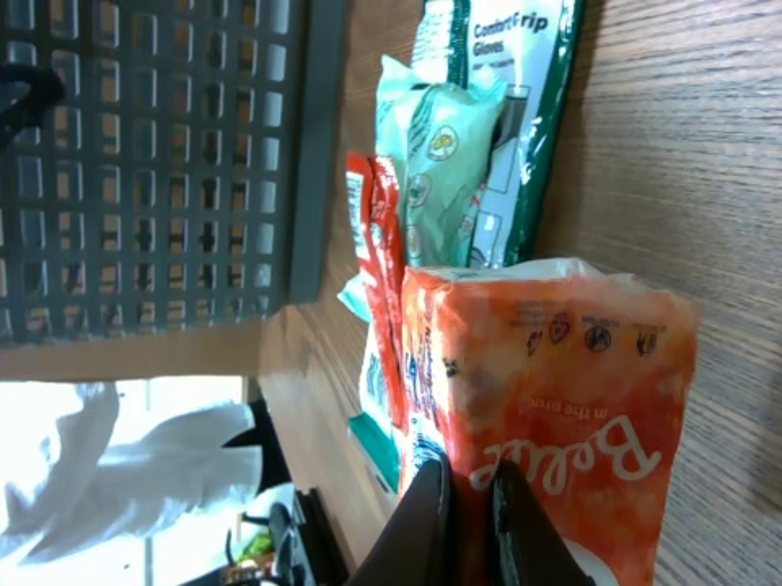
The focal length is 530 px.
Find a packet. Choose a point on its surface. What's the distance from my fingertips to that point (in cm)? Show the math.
Where the fingertips would meet: pixel (471, 486), depth: about 9.5 cm
Packet: pixel (548, 358), depth: about 8.8 cm
Ahead = object depth - fingertip depth = 8.8 - 9.5 = -0.7 cm
Right of the fingertips: about 1.3 cm
Down from the fingertips: about -2.4 cm
Straight-line distance = sqrt(ahead^2 + right^2 + down^2) = sqrt((-0.7)^2 + 1.3^2 + (-2.4)^2) = 2.8 cm
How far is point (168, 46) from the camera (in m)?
0.376
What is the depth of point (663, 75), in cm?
15.1
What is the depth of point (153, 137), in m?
0.386
